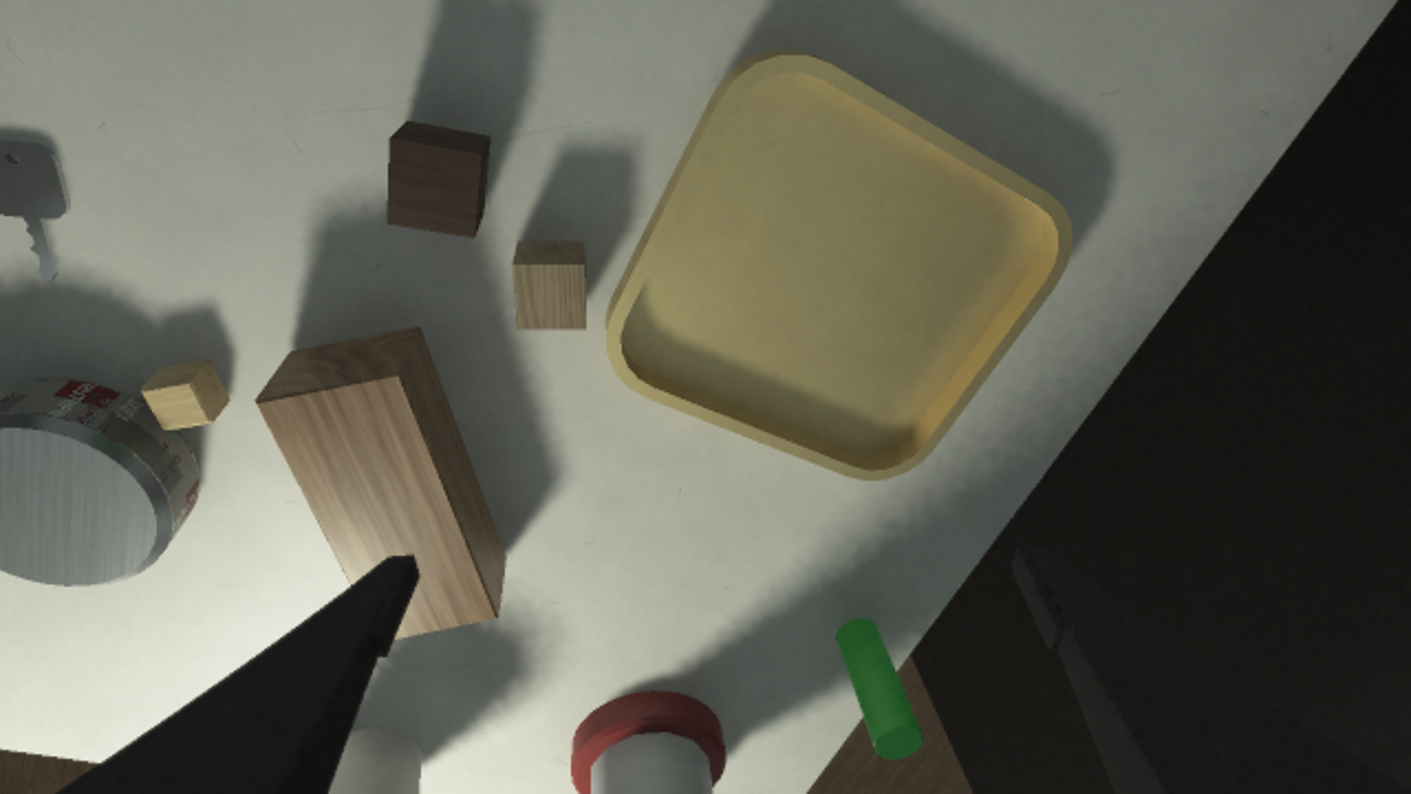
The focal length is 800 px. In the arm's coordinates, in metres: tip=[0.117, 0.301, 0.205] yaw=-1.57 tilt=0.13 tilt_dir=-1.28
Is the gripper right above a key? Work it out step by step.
Key: at (34, 195)
Going straight down, the gripper lands at: (640, 198)
Offset right in the picture ~ -0.216 m
Offset up in the picture ~ 0.014 m
Picture right, in the arm's axes = (cos(yaw), sin(yaw)) = (cos(-1.57), sin(-1.57)) = (0.001, -1.000)
Picture up, in the arm's axes = (-sin(yaw), cos(yaw)) = (1.000, 0.001)
Move = offset right * picture right + offset up * picture up = -0.216 * (0.001, -1.000) + 0.014 * (1.000, 0.001) = (0.014, 0.216) m
Goal = tip + move = (0.117, 0.301) + (0.014, 0.216) = (0.131, 0.517) m
Distance to move = sqrt(0.014**2 + 0.216**2) = 0.216 m
Lined up (within 0.02 m)? 0.216 >= 0.02, so no
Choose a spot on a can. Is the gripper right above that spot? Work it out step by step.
Can: at (87, 484)
Going straight down, the gripper lands at: (640, 198)
Offset right in the picture ~ -0.221 m
Offset up in the picture ~ -0.090 m
Picture right, in the arm's axes = (cos(yaw), sin(yaw)) = (cos(-1.57), sin(-1.57)) = (0.001, -1.000)
Picture up, in the arm's axes = (-sin(yaw), cos(yaw)) = (1.000, 0.001)
Move = offset right * picture right + offset up * picture up = -0.221 * (0.001, -1.000) + (-0.090) * (1.000, 0.001) = (-0.090, 0.221) m
Goal = tip + move = (0.117, 0.301) + (-0.090, 0.221) = (0.027, 0.522) m
Distance to move = sqrt((-0.090)**2 + 0.221**2) = 0.239 m
Lined up (within 0.02 m)? 0.239 >= 0.02, so no
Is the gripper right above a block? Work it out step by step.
Block: at (550, 285)
Going straight down, the gripper lands at: (640, 198)
Offset right in the picture ~ -0.037 m
Offset up in the picture ~ -0.024 m
Picture right, in the arm's axes = (cos(yaw), sin(yaw)) = (cos(-1.57), sin(-1.57)) = (0.001, -1.000)
Picture up, in the arm's axes = (-sin(yaw), cos(yaw)) = (1.000, 0.001)
Move = offset right * picture right + offset up * picture up = -0.037 * (0.001, -1.000) + (-0.024) * (1.000, 0.001) = (-0.024, 0.037) m
Goal = tip + move = (0.117, 0.301) + (-0.024, 0.037) = (0.093, 0.338) m
Distance to move = sqrt((-0.024)**2 + 0.037**2) = 0.044 m
Lined up (within 0.02 m)? 0.044 >= 0.02, so no
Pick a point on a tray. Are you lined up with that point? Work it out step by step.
Tray: at (830, 270)
Going straight down, the gripper lands at: (640, 198)
Offset right in the picture ~ 0.078 m
Offset up in the picture ~ -0.034 m
Picture right, in the arm's axes = (cos(yaw), sin(yaw)) = (cos(-1.57), sin(-1.57)) = (0.001, -1.000)
Picture up, in the arm's axes = (-sin(yaw), cos(yaw)) = (1.000, 0.001)
Move = offset right * picture right + offset up * picture up = 0.078 * (0.001, -1.000) + (-0.034) * (1.000, 0.001) = (-0.034, -0.078) m
Goal = tip + move = (0.117, 0.301) + (-0.034, -0.078) = (0.083, 0.223) m
Distance to move = sqrt((-0.034)**2 + (-0.078)**2) = 0.085 m
Lined up (within 0.02 m)? 0.085 >= 0.02, so no
